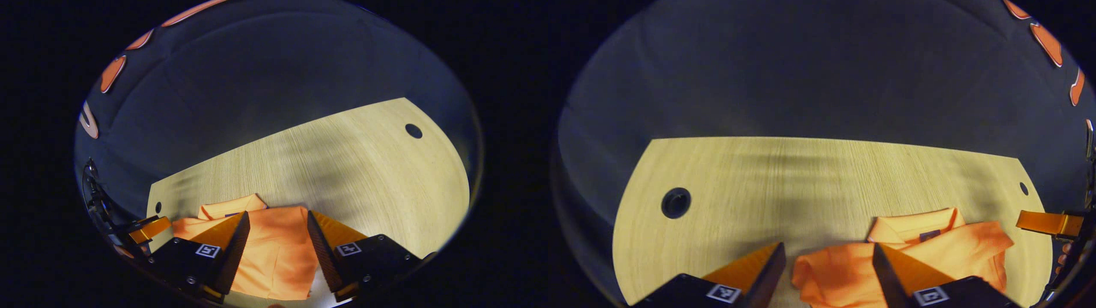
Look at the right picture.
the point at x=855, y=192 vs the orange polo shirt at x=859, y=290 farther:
the point at x=855, y=192
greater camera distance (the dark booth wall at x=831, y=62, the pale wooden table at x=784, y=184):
the pale wooden table
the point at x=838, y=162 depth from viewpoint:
318 mm
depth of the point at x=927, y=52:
174 mm
